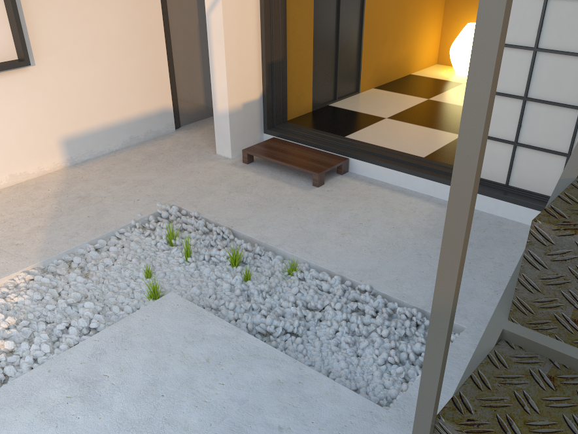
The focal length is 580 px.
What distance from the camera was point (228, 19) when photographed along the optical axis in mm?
3977

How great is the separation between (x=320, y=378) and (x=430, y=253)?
1229 millimetres

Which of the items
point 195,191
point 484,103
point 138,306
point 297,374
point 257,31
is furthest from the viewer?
point 257,31

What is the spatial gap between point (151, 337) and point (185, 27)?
3.16 metres

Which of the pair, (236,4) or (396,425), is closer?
(396,425)

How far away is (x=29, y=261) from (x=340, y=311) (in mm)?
1700

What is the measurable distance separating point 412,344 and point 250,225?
1.34 metres

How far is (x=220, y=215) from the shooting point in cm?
355

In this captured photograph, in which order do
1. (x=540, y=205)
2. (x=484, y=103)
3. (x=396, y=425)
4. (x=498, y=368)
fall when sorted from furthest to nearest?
(x=540, y=205) → (x=396, y=425) → (x=498, y=368) → (x=484, y=103)

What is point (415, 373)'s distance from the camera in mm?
2298

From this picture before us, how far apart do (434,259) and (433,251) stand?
8 cm

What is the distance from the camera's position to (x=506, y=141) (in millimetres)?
3429

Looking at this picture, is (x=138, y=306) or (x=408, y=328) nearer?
(x=408, y=328)

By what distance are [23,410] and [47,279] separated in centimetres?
102

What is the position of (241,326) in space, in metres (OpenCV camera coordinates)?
(-0.21, 0.49, 2.57)

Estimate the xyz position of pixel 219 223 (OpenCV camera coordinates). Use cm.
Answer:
(-42, 4, 345)

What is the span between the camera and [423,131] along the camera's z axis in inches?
177

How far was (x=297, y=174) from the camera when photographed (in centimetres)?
411

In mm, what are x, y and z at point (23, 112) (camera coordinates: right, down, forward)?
(-1758, -688, 3908)

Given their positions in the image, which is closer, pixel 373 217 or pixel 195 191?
pixel 373 217

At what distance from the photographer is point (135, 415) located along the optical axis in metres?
2.00

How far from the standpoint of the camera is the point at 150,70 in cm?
460

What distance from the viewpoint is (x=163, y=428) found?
195cm
